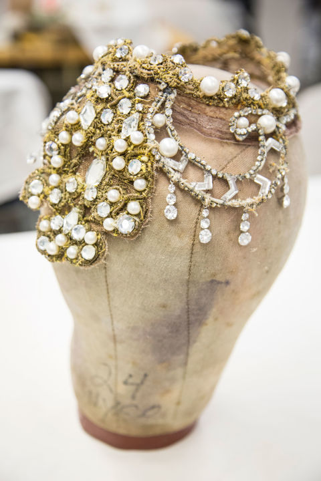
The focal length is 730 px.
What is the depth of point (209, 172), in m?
0.543
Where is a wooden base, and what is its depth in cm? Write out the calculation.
Position in the image: (132, 439)
Edges: (85, 431), (188, 433)
Span in pixels = √((188 - 85)² + (433 - 431)²) = 103 px
Actual span ≈ 9.8 cm
Depth = focal length · actual span / span in pixels = 730 · 9.8 / 103 = 69.5 cm
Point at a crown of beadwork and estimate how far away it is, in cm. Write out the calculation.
Position in the image: (131, 153)
Edges: (31, 207), (287, 65)
Span in pixels = √((287 - 31)² + (207 - 65)²) = 293 px
Actual span ≈ 22.4 cm
Depth = focal length · actual span / span in pixels = 730 · 22.4 / 293 = 55.8 cm
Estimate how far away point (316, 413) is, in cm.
74.0
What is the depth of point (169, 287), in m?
0.566
